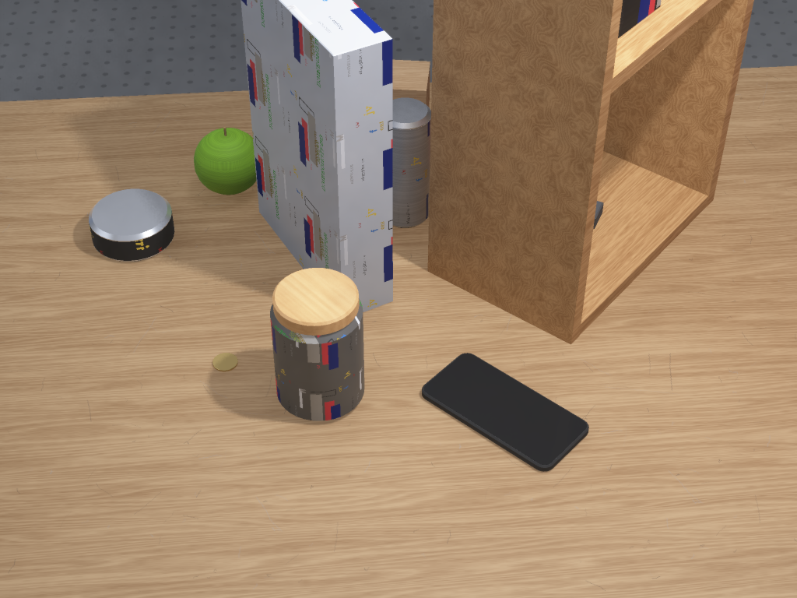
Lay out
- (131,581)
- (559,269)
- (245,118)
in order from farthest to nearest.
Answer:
(245,118)
(559,269)
(131,581)

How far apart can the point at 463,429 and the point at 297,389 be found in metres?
0.154

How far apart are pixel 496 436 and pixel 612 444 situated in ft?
0.340

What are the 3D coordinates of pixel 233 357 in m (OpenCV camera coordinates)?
(-0.157, 0.056, 1.265)

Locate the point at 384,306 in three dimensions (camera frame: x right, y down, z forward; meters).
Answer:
(-0.014, 0.007, 1.321)

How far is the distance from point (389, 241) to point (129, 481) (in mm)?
330

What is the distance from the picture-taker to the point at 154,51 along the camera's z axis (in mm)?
2900

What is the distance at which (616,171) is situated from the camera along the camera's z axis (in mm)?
1460

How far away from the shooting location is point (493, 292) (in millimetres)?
1313

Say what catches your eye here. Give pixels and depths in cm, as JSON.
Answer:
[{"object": "jar", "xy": [317, 344], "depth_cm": 113.6}, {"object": "box", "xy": [324, 135], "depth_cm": 118.2}]

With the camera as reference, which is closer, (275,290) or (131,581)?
(131,581)

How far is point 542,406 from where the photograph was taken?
1.210 meters

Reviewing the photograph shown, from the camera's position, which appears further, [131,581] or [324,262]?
[324,262]

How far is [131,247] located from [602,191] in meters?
0.500

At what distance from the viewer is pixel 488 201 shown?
1246 mm

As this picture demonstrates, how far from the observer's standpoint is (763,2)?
305.7cm

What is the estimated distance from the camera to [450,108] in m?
1.211

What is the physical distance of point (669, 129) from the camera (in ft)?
4.637
